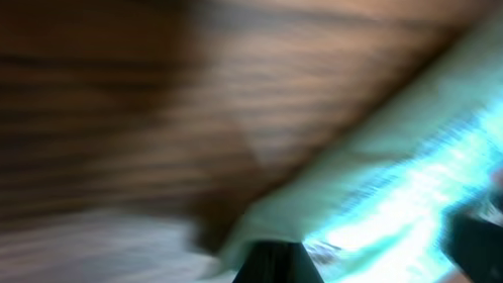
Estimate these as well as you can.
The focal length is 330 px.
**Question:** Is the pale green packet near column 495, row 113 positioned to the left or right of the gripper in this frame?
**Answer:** right

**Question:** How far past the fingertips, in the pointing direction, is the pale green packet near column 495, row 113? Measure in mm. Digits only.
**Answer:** 31

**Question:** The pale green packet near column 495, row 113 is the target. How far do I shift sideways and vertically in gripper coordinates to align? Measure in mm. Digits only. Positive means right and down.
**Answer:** (74, -31)

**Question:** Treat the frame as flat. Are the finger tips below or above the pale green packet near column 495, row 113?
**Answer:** below

